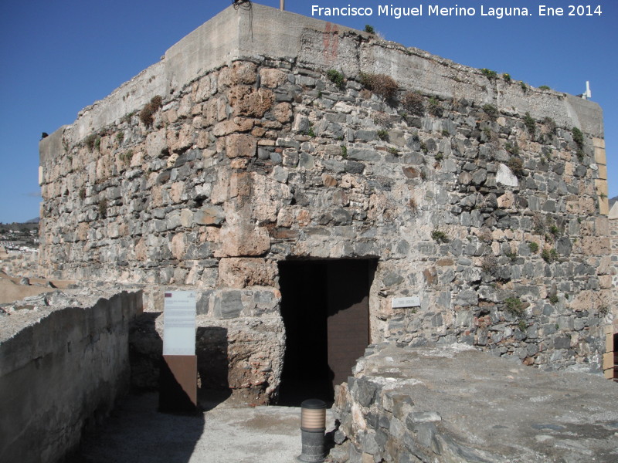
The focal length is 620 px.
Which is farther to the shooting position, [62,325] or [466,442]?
[62,325]

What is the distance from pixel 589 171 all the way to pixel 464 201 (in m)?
3.14

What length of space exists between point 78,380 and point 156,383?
1985mm

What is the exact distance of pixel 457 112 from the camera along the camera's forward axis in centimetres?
829

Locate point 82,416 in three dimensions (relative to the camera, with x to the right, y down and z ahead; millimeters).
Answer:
(-1680, 1371, 4570)

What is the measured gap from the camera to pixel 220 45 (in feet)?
22.5

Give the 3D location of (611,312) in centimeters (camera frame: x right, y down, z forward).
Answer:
(490, 131, 999)

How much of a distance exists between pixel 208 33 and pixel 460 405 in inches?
200

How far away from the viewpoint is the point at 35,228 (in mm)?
25906

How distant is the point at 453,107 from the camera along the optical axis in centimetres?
826

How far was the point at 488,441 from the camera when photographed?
3.17m

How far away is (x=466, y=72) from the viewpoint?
8.51 metres

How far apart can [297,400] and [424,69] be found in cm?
467

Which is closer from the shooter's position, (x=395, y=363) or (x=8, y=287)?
(x=395, y=363)

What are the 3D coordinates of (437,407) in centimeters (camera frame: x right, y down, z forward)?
(80, 109, 382)

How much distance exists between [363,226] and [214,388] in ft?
8.10

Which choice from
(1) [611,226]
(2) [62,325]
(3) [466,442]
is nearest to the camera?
(3) [466,442]

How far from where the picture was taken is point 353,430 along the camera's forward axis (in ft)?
15.1

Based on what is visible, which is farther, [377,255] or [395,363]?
[377,255]

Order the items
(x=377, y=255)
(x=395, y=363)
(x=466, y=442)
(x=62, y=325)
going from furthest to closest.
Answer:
(x=377, y=255) > (x=395, y=363) > (x=62, y=325) > (x=466, y=442)

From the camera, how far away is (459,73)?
8414 mm

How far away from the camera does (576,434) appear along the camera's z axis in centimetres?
324

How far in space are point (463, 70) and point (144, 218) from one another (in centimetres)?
474
